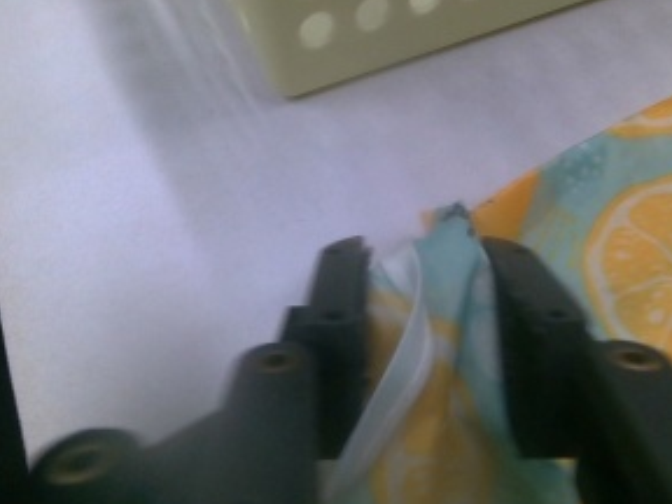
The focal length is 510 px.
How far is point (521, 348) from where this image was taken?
75 mm

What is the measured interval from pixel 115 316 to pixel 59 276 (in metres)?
0.019

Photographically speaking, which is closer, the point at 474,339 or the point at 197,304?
the point at 474,339

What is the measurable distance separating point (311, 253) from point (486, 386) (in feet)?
0.182

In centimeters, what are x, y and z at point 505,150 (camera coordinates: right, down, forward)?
(4.5, -2.7, 13.2)

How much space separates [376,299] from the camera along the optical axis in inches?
3.67

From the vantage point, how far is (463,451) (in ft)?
0.258

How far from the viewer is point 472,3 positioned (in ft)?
0.445

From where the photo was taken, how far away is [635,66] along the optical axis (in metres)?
0.141

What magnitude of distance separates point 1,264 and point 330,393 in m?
0.100

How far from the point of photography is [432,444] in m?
0.079

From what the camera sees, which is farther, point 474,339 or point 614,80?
point 614,80

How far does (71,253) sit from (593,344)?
0.394 ft

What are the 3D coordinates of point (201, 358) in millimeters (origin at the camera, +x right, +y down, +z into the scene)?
(-30, 24, 115)

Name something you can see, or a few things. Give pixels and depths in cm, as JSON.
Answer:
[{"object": "basket", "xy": [397, 29], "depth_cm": 13.4}]

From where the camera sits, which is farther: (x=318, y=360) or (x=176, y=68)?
(x=176, y=68)

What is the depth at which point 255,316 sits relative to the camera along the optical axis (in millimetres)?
118

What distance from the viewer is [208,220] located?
13.1 centimetres
